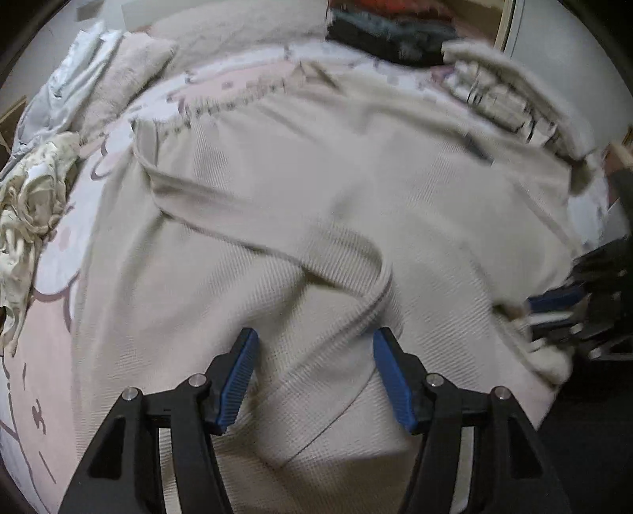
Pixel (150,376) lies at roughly 10.6 centimetres from the camera.
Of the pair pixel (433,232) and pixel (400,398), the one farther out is pixel (433,232).
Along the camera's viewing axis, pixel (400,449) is 8.7 centimetres out.
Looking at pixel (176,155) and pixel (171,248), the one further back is pixel (176,155).
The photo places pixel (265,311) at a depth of 11.7 centimetres.
